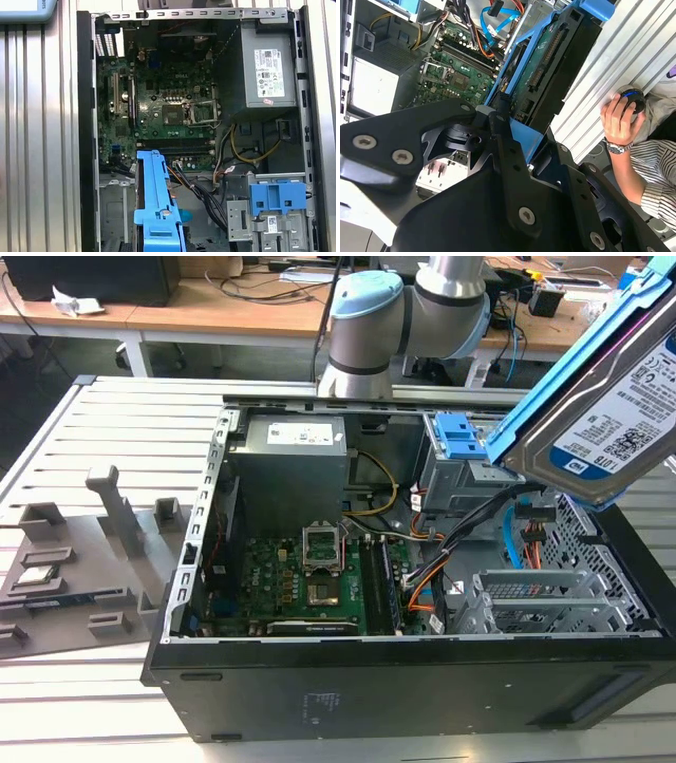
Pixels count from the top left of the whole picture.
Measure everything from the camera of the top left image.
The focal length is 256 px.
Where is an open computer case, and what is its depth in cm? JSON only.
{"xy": [85, 193], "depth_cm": 36.7}
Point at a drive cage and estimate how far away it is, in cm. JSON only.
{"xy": [270, 225], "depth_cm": 37.7}
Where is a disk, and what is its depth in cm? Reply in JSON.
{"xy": [157, 213], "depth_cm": 14.8}
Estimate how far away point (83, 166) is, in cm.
36.9
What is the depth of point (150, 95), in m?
0.536
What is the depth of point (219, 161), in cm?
52.2
